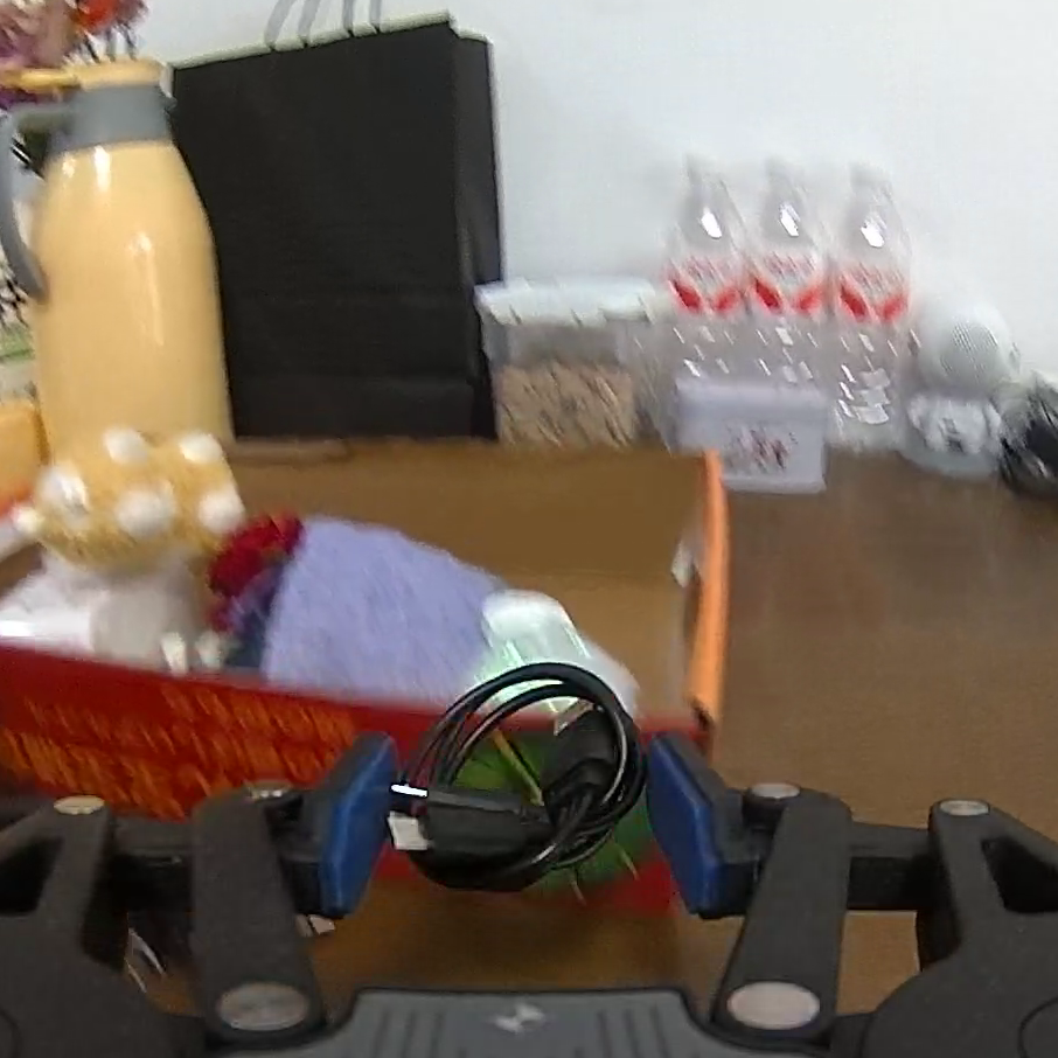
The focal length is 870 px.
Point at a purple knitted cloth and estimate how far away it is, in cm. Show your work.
Position in the image: (375, 612)
Opposite edges: (276, 595), (483, 636)
Apparent span = sqrt((483 - 276)**2 + (636 - 595)**2) = 211 px
Real span ~ 7.7 cm
Depth = focal length * real span / apparent span = 870 * 7.7 / 211 = 31.7 cm
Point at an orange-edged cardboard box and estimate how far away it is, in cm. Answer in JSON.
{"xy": [614, 533], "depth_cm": 42.6}
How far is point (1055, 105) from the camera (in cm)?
53.9
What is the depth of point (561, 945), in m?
0.221
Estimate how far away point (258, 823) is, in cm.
8.7
